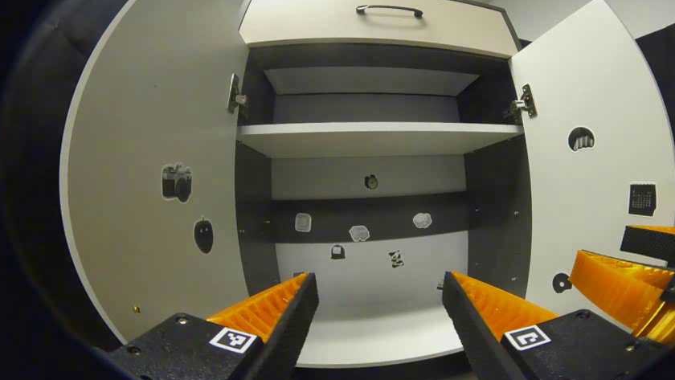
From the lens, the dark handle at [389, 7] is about 30 cm away.
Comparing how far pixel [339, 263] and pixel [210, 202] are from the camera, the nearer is pixel [210, 202].
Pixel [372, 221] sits 60 cm from the camera.
